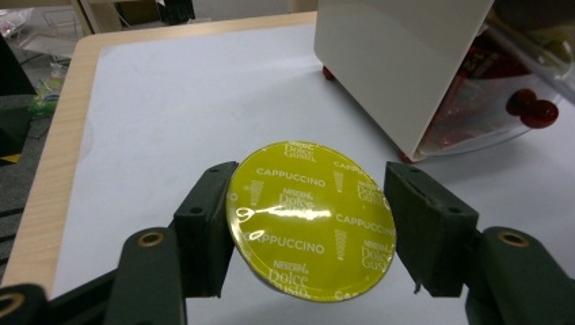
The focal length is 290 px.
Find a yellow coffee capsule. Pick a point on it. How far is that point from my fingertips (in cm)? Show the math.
Where the fingertips would meet: at (314, 179), depth ≈ 11.2 cm
Yellow coffee capsule: at (309, 220), depth ≈ 8.4 cm
Forward = object depth − fingertip depth = 8.4 − 11.2 = -2.8 cm
Right of the fingertips ≈ -0.4 cm
Down from the fingertips ≈ 1.0 cm
Distance = √(forward² + right² + down²) = √((-2.8)² + (-0.4)² + 1.0²) = 3.0 cm
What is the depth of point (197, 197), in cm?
7.7
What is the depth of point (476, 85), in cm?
15.5
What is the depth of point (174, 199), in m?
0.190
